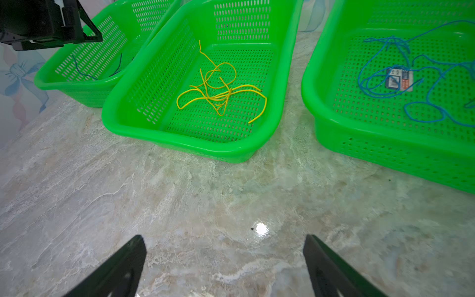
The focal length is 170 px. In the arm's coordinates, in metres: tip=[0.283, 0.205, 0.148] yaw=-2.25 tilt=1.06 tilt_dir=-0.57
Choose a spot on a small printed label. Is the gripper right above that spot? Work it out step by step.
Small printed label: pixel (401, 76)
Going straight down, the gripper lands at: (248, 256)
Gap right in the picture ≈ 0.288 m
Gap up in the picture ≈ 0.256 m
Picture right, in the arm's axes = (cos(yaw), sin(yaw)) = (cos(-2.25), sin(-2.25)) = (-0.628, -0.778)
Picture up, in the arm's axes = (-sin(yaw), cos(yaw)) = (0.778, -0.628)
Move = gap right · picture right + gap up · picture up = 0.288 · (-0.628, -0.778) + 0.256 · (0.778, -0.628) = (0.018, -0.385) m
Target = tip + move = (0.283, 0.205) + (0.018, -0.385) = (0.301, -0.180) m
Length of the move = √(0.018² + (-0.385)²) = 0.385 m
Lined up (within 0.02 m)? 0.385 ≥ 0.02, so no
